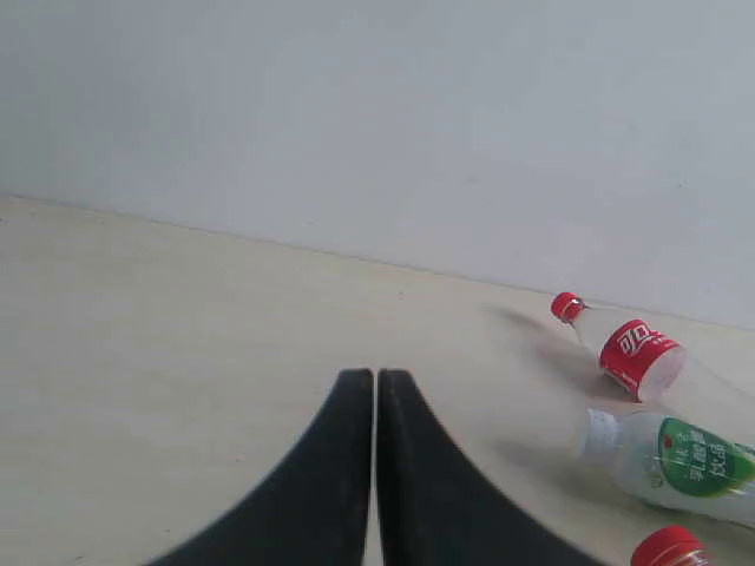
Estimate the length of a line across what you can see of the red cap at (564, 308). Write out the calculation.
Real size ≈ 3.1 cm
Edge pixels: (557, 317), (576, 295)
Size in pixels = √((576 − 557)² + (317 − 295)²) = 29 px
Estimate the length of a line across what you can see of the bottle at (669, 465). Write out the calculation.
Real size ≈ 5.7 cm
Edge pixels: (660, 505), (681, 421)
Size in pixels = √((681 − 660)² + (505 − 421)²) = 87 px
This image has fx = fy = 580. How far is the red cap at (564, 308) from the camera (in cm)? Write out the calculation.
Depth = focal length × real size ÷ size in pixels = 580 × 3.1 ÷ 29 = 62.0 cm
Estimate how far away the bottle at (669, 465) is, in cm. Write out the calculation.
Depth = focal length × real size ÷ size in pixels = 580 × 5.7 ÷ 87 = 38.0 cm
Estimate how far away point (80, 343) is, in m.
0.458
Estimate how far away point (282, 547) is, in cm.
6.0
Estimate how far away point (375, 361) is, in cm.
51.8
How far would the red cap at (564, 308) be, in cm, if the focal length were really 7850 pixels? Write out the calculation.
Depth = focal length × real size ÷ size in pixels = 7850 × 3.1 ÷ 29 = 839.1 cm
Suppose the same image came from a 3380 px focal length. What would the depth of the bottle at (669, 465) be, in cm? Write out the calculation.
Depth = focal length × real size ÷ size in pixels = 3380 × 5.7 ÷ 87 = 221.4 cm
